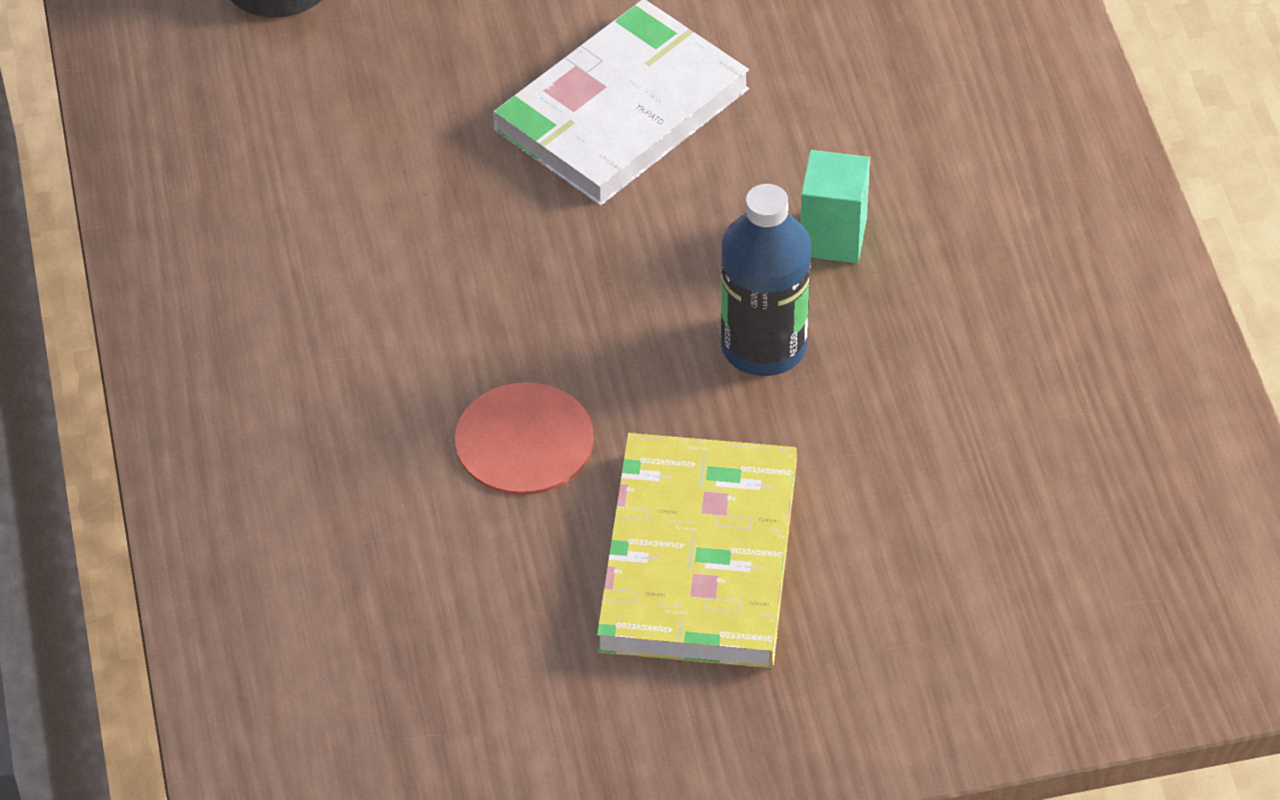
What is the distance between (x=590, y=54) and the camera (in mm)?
2826

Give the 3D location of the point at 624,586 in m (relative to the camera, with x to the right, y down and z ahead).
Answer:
(-0.011, 0.132, 2.501)

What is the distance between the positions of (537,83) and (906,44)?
0.304 meters

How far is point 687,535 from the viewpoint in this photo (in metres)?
2.528

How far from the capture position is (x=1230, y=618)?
8.213 ft

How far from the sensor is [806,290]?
259.9 cm

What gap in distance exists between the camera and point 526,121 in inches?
109.51

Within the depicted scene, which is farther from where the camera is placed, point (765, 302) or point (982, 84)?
point (982, 84)

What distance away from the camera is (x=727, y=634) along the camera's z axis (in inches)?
97.39

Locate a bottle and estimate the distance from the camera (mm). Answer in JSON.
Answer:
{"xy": [765, 286], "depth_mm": 2566}

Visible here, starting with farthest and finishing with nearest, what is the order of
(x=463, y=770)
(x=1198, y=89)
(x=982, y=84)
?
(x=1198, y=89), (x=982, y=84), (x=463, y=770)

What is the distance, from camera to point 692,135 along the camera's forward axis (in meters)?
2.801

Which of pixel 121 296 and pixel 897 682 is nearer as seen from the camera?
pixel 897 682

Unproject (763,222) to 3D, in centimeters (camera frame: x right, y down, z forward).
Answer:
(8.9, -12.7, 253.8)

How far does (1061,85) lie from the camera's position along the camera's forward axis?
282.9cm

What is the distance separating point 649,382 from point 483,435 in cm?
13.3

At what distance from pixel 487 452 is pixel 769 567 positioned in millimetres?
237

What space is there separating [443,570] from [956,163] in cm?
55.2
